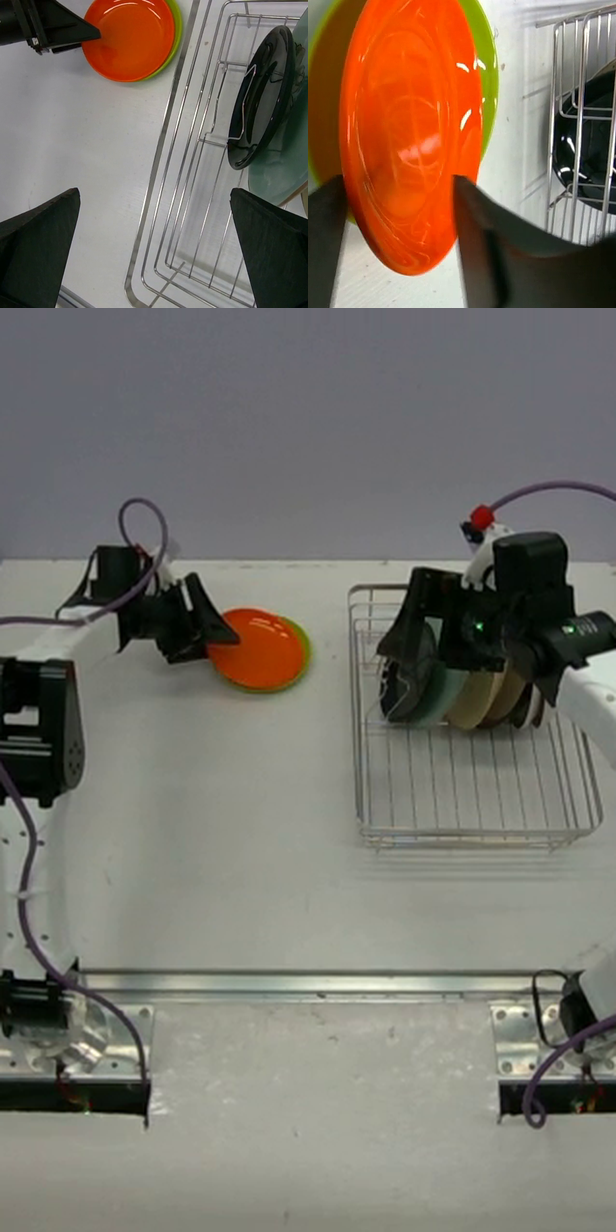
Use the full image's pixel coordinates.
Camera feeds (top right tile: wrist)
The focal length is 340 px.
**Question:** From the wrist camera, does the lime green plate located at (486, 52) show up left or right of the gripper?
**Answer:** Right.

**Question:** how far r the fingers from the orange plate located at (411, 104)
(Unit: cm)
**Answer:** 3.8 centimeters.

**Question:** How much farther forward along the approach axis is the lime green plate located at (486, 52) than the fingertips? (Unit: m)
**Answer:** 0.102 meters.

